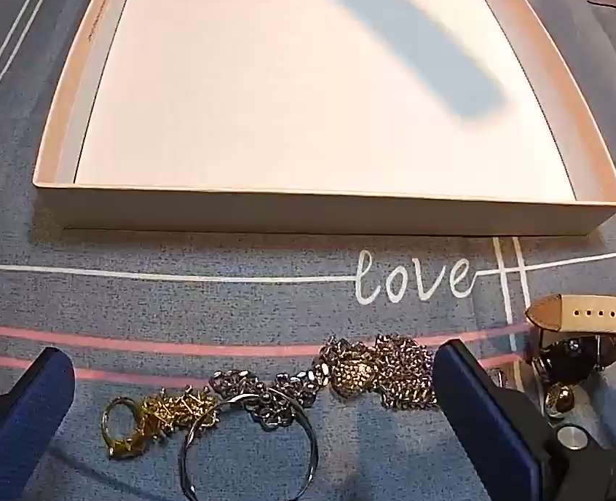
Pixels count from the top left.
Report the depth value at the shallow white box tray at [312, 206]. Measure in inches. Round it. 7
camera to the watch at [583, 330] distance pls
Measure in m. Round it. 0.16
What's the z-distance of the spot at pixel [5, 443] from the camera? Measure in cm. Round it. 7
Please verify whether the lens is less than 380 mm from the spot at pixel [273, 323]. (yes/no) Yes
